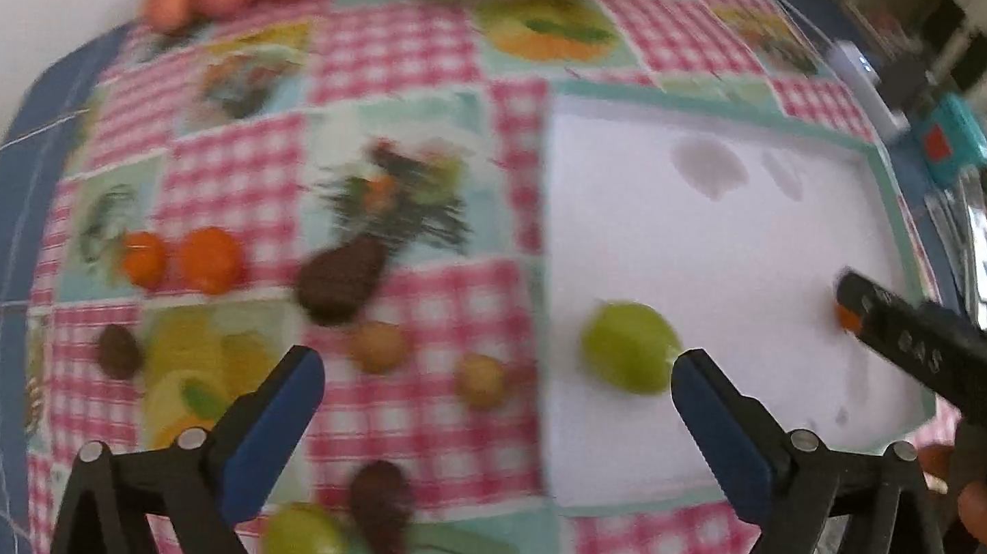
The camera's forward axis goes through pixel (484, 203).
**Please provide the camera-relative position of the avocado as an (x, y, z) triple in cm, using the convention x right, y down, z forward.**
(-7.0, 2.8, 18.7)

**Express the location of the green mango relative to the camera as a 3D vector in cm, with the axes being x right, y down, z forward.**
(5.8, 5.2, 16.7)

